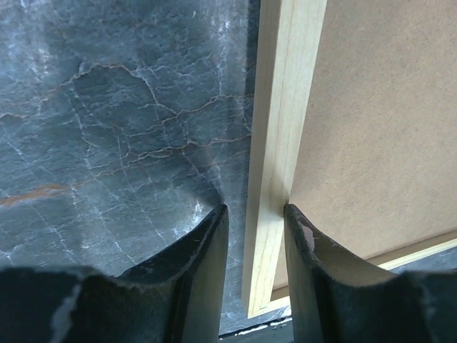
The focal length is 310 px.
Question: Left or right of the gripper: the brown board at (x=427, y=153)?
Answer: right

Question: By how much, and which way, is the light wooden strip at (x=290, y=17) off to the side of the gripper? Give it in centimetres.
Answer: right: 1.1 centimetres

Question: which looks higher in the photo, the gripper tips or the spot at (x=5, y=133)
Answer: the spot at (x=5, y=133)

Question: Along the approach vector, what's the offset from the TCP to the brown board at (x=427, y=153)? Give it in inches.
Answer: 1.4 inches

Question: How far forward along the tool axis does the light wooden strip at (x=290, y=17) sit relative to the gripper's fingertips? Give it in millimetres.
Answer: 13 millimetres

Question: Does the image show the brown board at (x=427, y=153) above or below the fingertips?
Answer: above

